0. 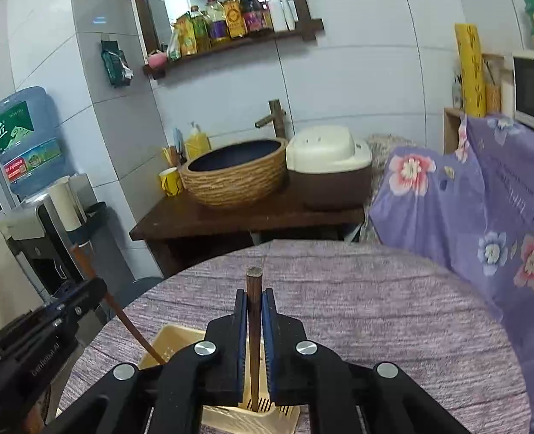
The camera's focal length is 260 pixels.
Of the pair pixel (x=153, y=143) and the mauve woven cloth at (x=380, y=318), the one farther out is pixel (x=153, y=143).
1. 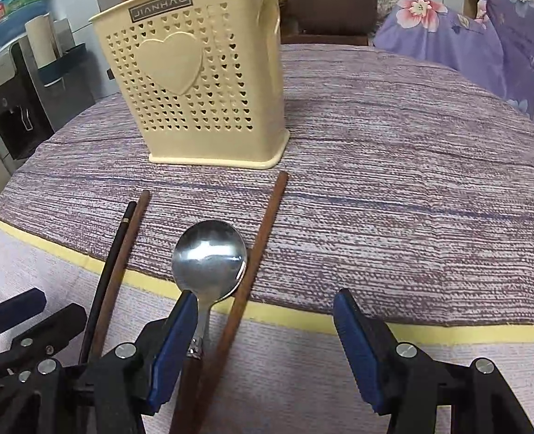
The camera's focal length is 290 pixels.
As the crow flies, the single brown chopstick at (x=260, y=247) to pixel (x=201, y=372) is 83 millimeters.
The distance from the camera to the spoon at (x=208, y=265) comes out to 153 millimeters.
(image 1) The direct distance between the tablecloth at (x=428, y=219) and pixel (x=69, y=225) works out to 299 millimeters.
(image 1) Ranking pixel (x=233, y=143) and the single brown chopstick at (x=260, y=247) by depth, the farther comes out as pixel (x=233, y=143).
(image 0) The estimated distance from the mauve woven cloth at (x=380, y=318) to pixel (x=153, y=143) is 1085 millimeters.
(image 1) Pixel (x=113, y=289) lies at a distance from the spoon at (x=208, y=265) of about 73 millimeters.
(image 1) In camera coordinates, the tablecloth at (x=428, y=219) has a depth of 174 millimeters.
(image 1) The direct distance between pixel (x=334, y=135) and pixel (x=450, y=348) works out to 204 millimeters.
